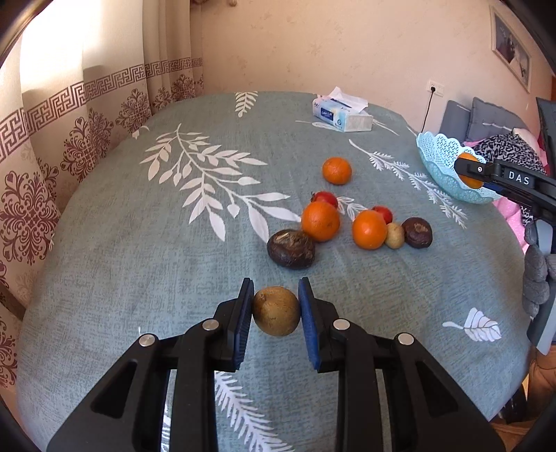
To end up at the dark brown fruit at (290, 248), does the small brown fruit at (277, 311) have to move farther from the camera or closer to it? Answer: Farther.
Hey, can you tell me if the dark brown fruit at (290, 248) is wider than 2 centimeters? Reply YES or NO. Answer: YES.
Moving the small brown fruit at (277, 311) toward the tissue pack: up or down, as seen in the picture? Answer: Up.
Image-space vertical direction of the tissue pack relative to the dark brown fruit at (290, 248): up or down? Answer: Up.
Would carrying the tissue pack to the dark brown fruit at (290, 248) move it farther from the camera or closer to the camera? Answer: Closer.
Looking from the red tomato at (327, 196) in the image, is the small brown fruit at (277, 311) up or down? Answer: Down.
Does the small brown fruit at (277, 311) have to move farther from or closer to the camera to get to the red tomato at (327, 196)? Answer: Farther.
